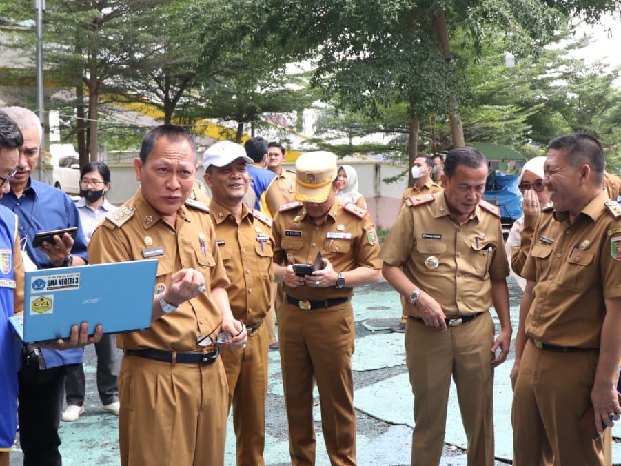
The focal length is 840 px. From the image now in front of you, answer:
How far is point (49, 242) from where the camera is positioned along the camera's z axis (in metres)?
3.31

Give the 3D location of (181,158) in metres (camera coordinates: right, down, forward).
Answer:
(-0.48, -0.28, 3.21)

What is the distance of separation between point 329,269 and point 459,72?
1172 centimetres

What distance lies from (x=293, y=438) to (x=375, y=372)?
2.31 meters

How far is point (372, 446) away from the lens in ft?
16.6

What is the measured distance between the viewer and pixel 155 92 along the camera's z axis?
69.6 feet

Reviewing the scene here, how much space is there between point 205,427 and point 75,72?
18154 millimetres

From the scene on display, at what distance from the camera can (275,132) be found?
2281 centimetres

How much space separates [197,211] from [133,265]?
840 millimetres

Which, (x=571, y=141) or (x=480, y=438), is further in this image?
(x=480, y=438)

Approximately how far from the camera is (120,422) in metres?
3.12

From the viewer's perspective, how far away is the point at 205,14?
15.1 metres

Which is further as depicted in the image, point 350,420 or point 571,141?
point 350,420

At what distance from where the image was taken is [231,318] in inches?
133

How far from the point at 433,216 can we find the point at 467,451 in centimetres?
120

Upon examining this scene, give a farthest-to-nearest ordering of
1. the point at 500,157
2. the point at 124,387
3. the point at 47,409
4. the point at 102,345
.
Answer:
the point at 500,157
the point at 102,345
the point at 47,409
the point at 124,387

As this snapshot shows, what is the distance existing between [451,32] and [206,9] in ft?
17.7

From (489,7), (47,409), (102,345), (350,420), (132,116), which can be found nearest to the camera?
(47,409)

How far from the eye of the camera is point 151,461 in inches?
120

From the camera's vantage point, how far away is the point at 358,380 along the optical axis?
254 inches

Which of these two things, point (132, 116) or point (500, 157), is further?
point (132, 116)

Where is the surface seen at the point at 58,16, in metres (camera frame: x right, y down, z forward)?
(-5.47, -4.71, 18.77)

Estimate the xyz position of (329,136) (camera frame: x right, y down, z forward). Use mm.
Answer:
(504, -2480, 21634)
